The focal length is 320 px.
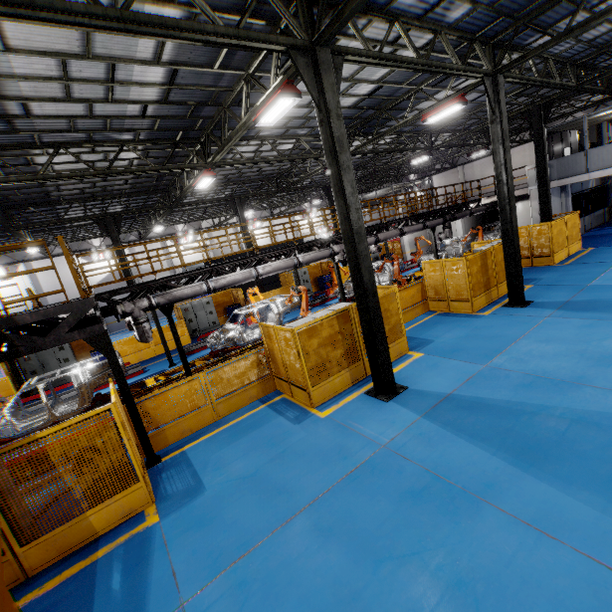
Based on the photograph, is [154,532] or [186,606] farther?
[154,532]

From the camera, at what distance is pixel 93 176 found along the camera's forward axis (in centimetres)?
1098

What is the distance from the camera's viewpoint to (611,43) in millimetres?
13243

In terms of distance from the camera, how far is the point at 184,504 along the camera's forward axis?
6.14m

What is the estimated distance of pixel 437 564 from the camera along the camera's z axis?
398cm

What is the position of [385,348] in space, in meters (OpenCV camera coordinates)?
(2.02, 1.08, 8.00)

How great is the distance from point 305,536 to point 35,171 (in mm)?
15455

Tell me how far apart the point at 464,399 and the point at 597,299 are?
783cm

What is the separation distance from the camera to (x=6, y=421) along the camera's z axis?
1016 cm

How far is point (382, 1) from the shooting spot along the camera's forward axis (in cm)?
748

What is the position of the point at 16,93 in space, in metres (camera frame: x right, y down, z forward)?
(-6.84, -5.03, 7.66)

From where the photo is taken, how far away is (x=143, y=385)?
44.0 feet

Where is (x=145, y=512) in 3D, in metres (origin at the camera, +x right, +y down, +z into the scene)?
(-3.09, 4.00, 6.17)

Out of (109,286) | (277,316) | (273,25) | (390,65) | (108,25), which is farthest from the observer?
(109,286)

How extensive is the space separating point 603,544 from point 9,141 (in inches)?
627

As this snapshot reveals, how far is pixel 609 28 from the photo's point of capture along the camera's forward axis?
1182 centimetres

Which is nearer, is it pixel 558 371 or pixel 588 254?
pixel 558 371

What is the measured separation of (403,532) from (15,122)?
13.2 meters

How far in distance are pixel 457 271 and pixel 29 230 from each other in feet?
85.5

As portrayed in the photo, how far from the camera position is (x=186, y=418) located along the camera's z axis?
861 centimetres

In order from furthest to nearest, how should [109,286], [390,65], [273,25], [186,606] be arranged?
1. [109,286]
2. [390,65]
3. [273,25]
4. [186,606]

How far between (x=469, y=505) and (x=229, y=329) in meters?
11.7

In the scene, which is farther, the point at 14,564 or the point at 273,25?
the point at 273,25
